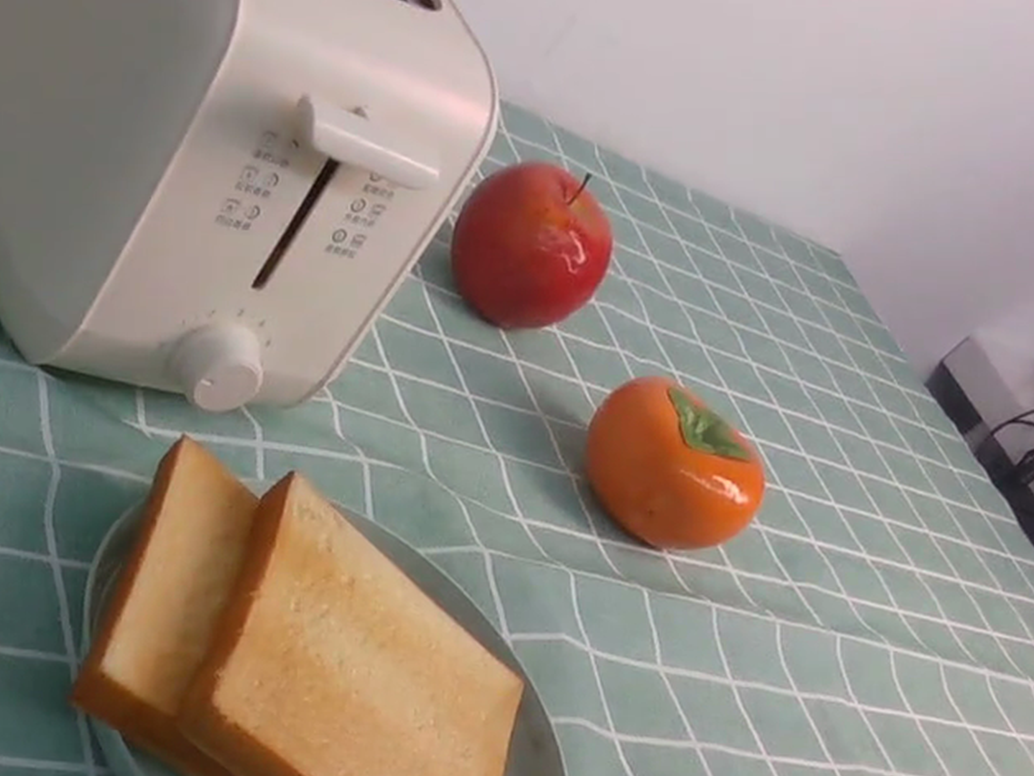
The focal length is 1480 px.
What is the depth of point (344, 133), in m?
0.460
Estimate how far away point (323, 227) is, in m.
0.499
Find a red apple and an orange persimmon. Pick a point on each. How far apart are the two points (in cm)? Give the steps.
Red apple: at (530, 232), depth ≈ 71.8 cm
Orange persimmon: at (676, 471), depth ≈ 67.6 cm
Difference in the image plane ≈ 13.4 cm
Depth difference = 71.8 - 67.6 = 4.2 cm
Straight-line distance = √(difference in the image plane² + depth difference²) = √(13.4² + 4.2²) = 14.0 cm
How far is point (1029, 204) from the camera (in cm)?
122.6
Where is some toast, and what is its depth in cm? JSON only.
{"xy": [347, 701], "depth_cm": 45.3}
